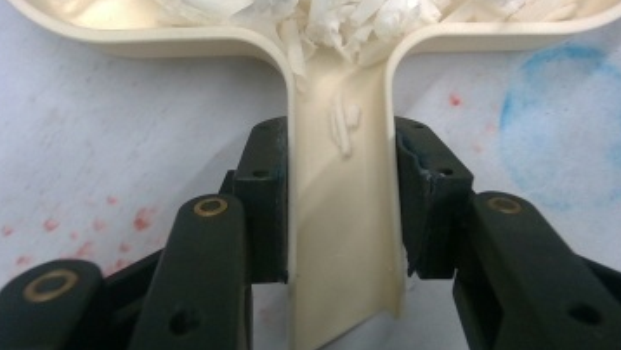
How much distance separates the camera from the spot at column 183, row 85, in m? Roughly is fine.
0.11
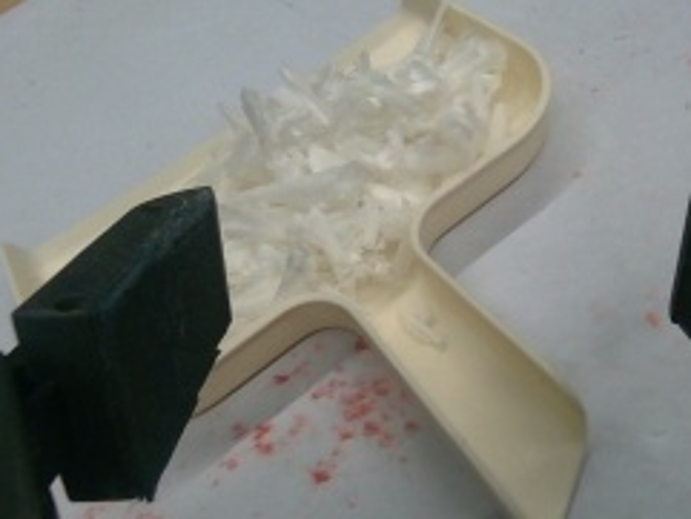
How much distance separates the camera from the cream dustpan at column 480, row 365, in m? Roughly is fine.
0.16
